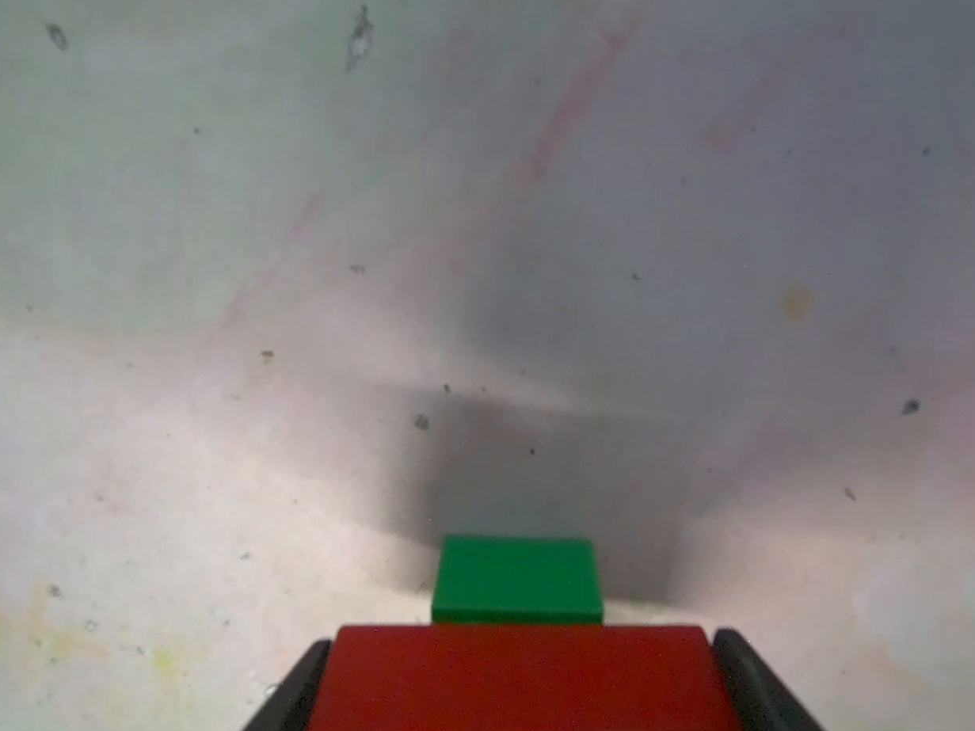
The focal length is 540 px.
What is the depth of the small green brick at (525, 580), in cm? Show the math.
Physical size ≈ 3.1 cm
Edges: (437, 579), (598, 581)
Size in the image = √((598 − 437)² + (581 − 579)²) = 161 px
Depth = focal length × physical size ÷ size in the image = 540 × 3.1 ÷ 161 = 10.4 cm
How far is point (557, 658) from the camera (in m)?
0.084
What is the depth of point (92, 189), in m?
0.092
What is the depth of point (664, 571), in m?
0.118
